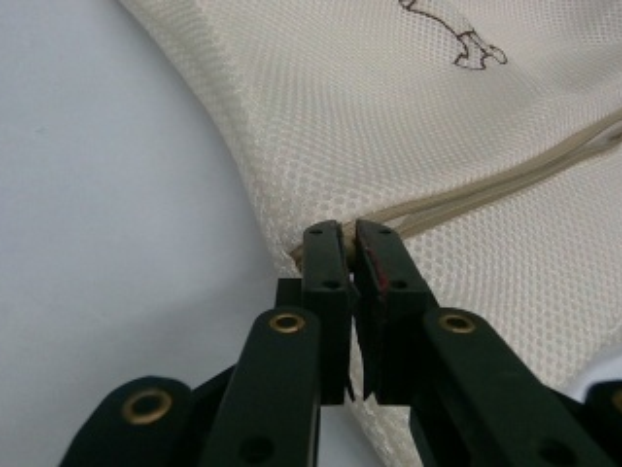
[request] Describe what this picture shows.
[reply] A black robotic gripper is closed at the end of a zipper on a cream-coloured mesh bag lying on a plain pale surface.
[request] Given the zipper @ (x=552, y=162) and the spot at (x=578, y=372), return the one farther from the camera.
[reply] zipper @ (x=552, y=162)
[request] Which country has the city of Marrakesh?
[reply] Morocco
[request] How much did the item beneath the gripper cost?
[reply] The photo gives no way to tell its price.
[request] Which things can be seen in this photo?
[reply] A pale mesh bag with a zipper, a black gripper and a plain whitish surface are in view.
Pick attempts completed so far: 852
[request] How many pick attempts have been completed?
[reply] So far, 852 pick attempts have been completed.
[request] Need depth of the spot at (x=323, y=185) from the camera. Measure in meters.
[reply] 0.164
